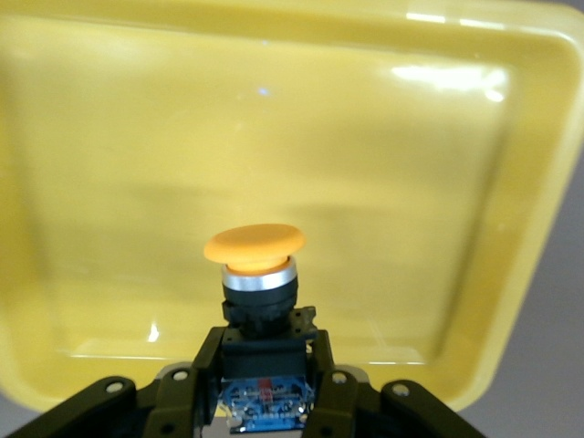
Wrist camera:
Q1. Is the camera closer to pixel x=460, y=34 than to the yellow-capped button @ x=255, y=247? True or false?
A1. false

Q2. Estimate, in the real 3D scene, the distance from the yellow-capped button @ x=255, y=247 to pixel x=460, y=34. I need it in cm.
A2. Estimated: 14.9 cm.

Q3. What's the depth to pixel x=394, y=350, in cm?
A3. Looks like 27.2 cm.

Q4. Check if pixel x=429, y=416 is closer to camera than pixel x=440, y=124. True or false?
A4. true

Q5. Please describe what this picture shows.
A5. The picture shows a black gripper with an orange-yellow mushroom-shaped cap on a silver collar and a blue circuit board at its base, in front of a shiny yellow tray on a grey surface.

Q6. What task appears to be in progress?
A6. The gripper appears to be holding or moving a push button over an empty tray.

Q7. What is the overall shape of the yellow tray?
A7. Rectangular with rounded corners

